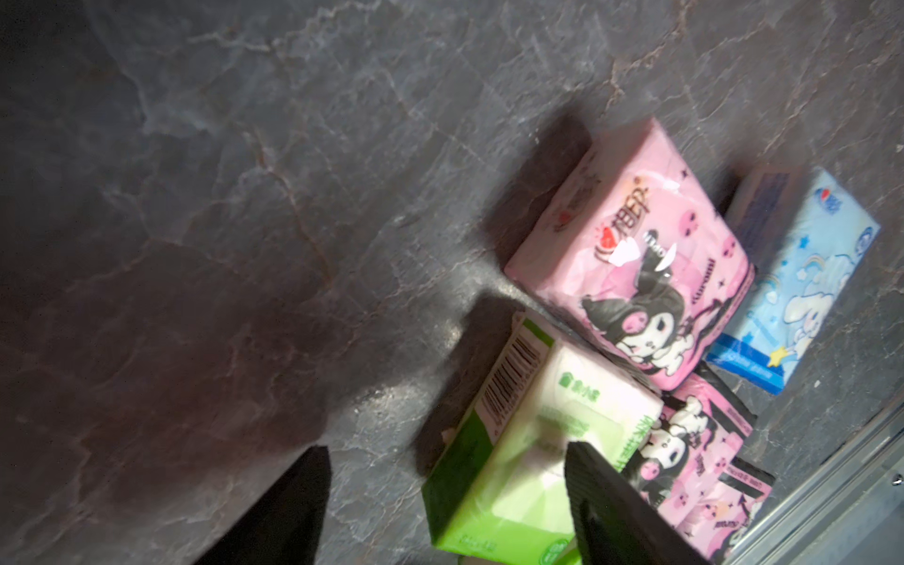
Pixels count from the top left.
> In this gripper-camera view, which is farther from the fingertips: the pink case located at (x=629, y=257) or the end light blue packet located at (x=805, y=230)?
end light blue packet
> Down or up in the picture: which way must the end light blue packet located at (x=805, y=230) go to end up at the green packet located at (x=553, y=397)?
down
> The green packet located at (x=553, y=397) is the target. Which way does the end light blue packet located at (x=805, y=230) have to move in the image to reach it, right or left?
left
